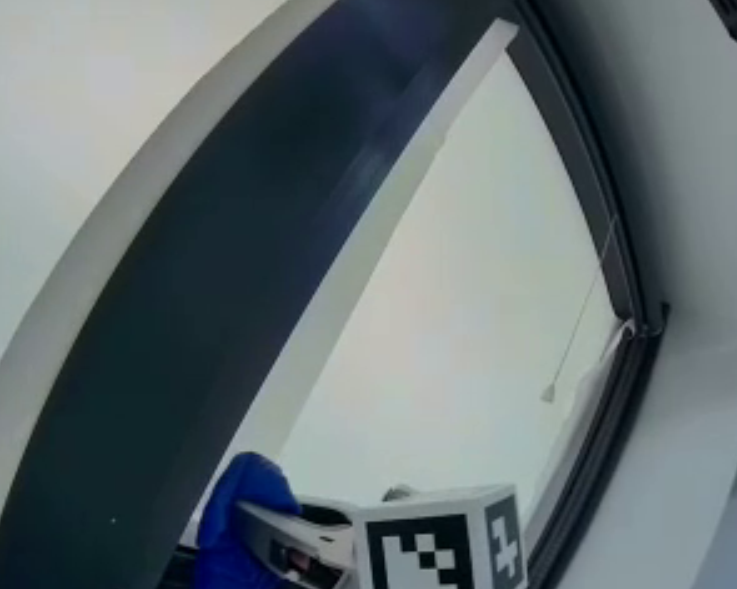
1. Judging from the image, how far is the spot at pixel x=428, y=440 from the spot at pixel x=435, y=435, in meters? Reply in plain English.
Measured in 3D, the distance from the spot at pixel x=428, y=440 to the spot at pixel x=435, y=435 is 0.015 m.
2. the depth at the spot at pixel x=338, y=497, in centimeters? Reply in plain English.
In camera coordinates, the spot at pixel x=338, y=497 has a depth of 38.0 cm.
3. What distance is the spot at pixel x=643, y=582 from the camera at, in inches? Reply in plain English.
The camera sees the spot at pixel x=643, y=582 at a depth of 21.0 in.
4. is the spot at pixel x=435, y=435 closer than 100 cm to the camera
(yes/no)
yes
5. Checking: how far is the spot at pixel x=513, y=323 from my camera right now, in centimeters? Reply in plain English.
The depth of the spot at pixel x=513, y=323 is 58.0 cm.
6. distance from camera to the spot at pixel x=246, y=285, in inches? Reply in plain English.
The spot at pixel x=246, y=285 lies at roughly 8.0 in from the camera.
